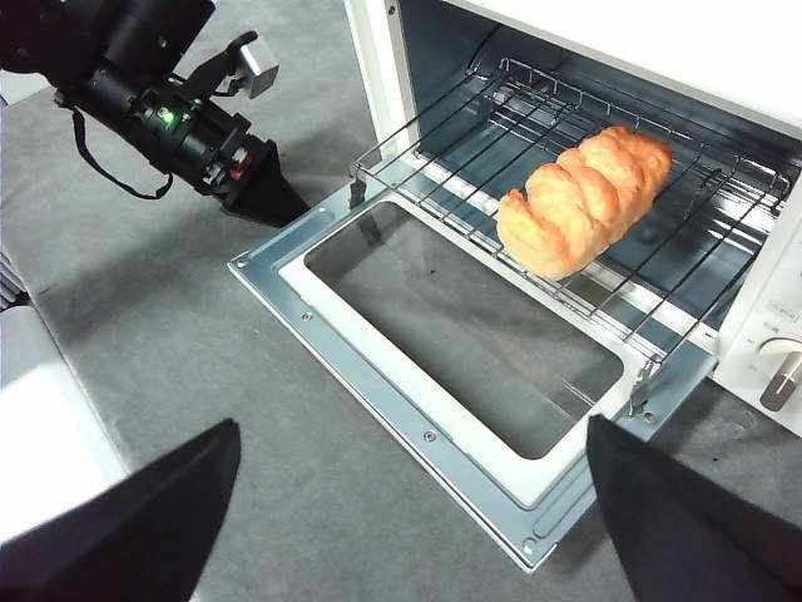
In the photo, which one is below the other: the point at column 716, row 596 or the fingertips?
In the photo, the point at column 716, row 596 is below the fingertips.
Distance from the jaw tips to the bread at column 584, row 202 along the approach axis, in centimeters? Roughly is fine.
20 centimeters forward.
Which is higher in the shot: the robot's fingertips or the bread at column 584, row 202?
The bread at column 584, row 202 is higher in the shot.
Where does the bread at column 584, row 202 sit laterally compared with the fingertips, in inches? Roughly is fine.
Something like 4 inches to the right.
